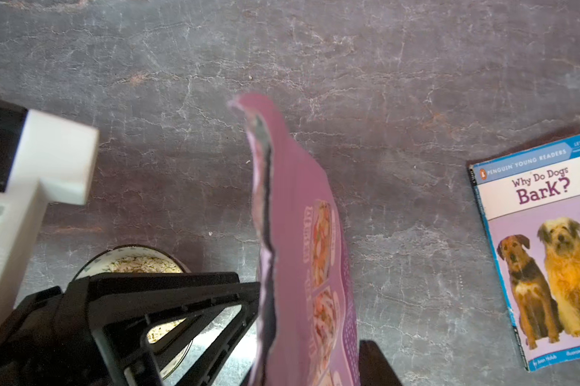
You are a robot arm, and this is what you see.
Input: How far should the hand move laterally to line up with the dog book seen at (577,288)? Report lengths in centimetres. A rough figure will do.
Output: Roughly 30 centimeters to the right for the dog book.
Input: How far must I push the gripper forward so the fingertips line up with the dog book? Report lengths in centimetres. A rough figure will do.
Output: Around 16 centimeters to go.
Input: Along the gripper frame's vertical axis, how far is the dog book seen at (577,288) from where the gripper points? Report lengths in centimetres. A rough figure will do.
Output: The gripper's vertical error to the dog book seen at (577,288), expressed in its own frame, is 11 centimeters down.
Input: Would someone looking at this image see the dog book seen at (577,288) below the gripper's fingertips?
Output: No.
